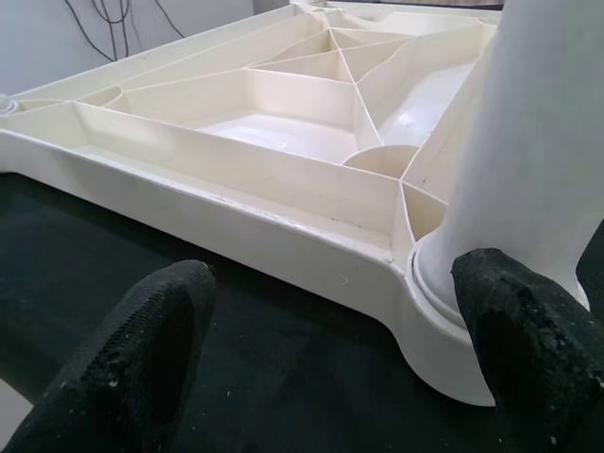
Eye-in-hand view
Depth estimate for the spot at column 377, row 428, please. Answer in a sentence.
Relative to the camera, the spot at column 377, row 428 sits at a depth of 123 millimetres.
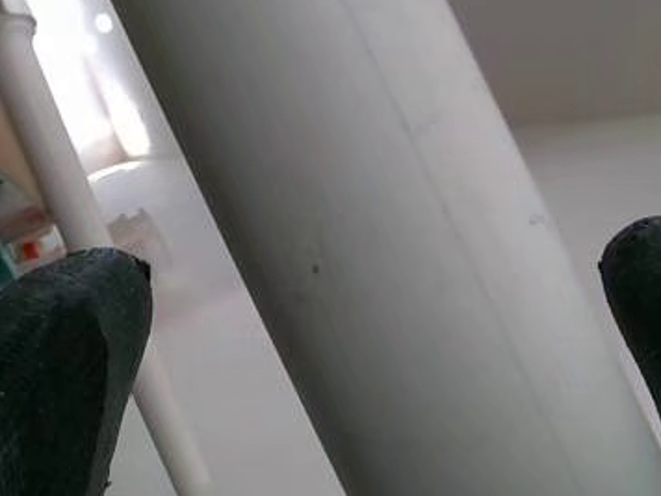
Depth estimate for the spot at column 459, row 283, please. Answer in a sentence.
Relative to the camera, the spot at column 459, row 283 sits at a depth of 72 millimetres.
